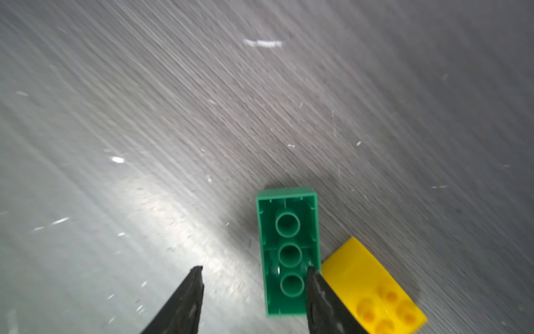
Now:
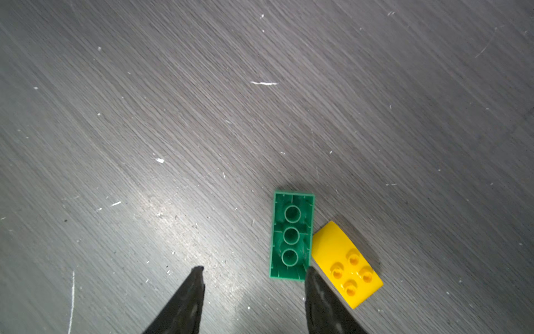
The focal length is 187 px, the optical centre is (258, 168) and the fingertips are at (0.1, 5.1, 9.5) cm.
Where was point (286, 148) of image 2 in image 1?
[295, 139]
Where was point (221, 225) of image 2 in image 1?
[209, 246]
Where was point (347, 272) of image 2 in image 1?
[380, 311]
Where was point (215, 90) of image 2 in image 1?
[191, 54]
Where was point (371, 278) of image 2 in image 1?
[414, 318]
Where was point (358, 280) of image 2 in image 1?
[396, 321]
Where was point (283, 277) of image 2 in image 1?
[285, 313]
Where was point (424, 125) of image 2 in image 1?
[490, 104]
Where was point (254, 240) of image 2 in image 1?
[254, 265]
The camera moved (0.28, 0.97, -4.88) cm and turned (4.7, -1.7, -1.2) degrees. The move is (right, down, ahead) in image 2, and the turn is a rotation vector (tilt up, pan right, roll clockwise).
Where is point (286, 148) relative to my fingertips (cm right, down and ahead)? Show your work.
In image 1: (295, 139)
Lens distortion: small
With the camera's turn undone = (295, 139) rotated by (-4.7, 1.7, 1.2) degrees = (301, 155)
Disparity in x = 301 - 286 = 15 px
Pixels from centre = 301 - 258 = 43 px
Depth = (focal length × move right - pixels from centre × move ahead) / disparity = (187 × 0.28 - 43 × (-4.88)) / 15 = (52.36 - (-209.84)) / 15 = 262.2 / 15 = 17.5 cm
Right of the camera ≈ 2.6 cm
Down from the camera ≈ -1.7 cm
From the fingertips = (right, down, depth) - fingertips = (2.6, -1.7, 17.5) - (0.1, 5.1, 9.5) = (2.5, -6.8, 8.0) cm
Between the fingers? no
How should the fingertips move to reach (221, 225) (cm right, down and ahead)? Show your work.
In image 1: (209, 246)
Lens distortion: small
With the camera's turn undone = (209, 246) rotated by (-4.7, 1.7, 1.2) degrees = (211, 263)
Disparity in y = 263 - 225 = 38 px
Pixels from centre = 263 - 168 = 95 px
Depth = (focal length × move down - pixels from centre × move ahead) / disparity = (187 × 0.97 - 95 × (-4.88)) / 38 = (181.39 - (-463.6)) / 38 = 644.99 / 38 = 17.0 cm
Right of the camera ≈ -3.3 cm
Down from the camera ≈ 4.8 cm
From the fingertips = (right, down, depth) - fingertips = (-3.3, 4.8, 17.0) - (0.1, 5.1, 9.5) = (-3.4, -0.3, 7.5) cm
Between the fingers? no
